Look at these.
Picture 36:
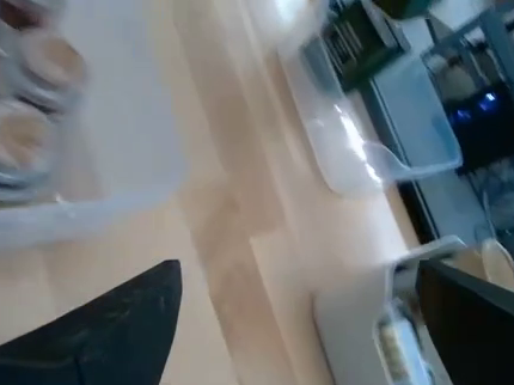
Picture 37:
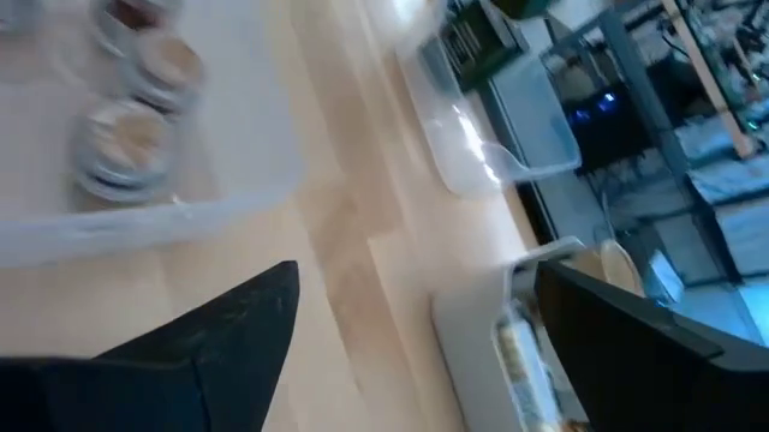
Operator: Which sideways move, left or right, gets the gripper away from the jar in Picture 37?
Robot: right
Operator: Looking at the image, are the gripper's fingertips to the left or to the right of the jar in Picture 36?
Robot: right
